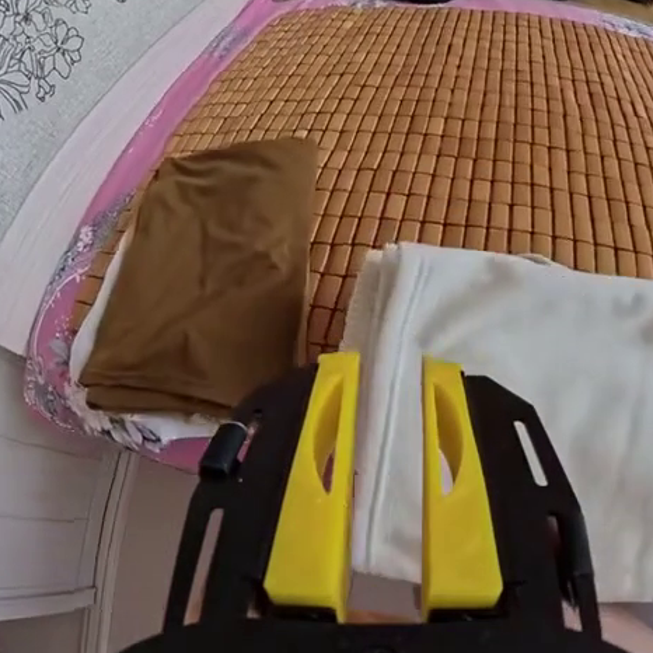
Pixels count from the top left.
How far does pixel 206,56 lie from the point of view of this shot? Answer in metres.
0.75 metres.

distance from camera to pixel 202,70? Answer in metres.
0.72 metres.

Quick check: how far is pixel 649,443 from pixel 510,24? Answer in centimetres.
79 centimetres.

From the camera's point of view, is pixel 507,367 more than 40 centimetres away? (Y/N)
N.

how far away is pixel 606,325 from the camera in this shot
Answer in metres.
0.25 metres.

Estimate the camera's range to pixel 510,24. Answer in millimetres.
593 millimetres.

